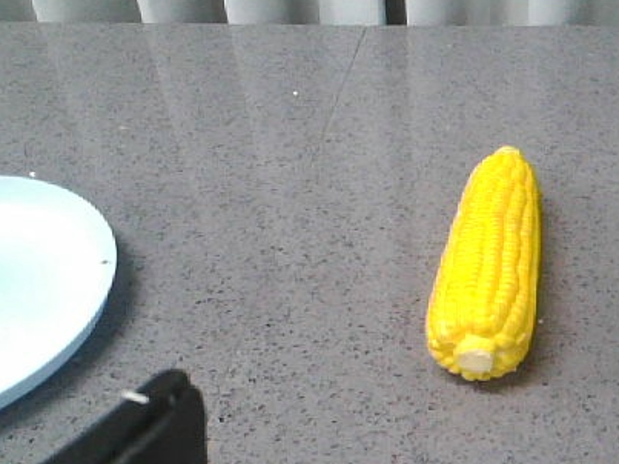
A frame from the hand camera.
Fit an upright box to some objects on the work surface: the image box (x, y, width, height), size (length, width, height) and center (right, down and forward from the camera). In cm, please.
1. yellow corn cob: [425, 146, 116, 233], [15.5, 4.7, 4.7], [9.7, 1.4, 38.9] cm

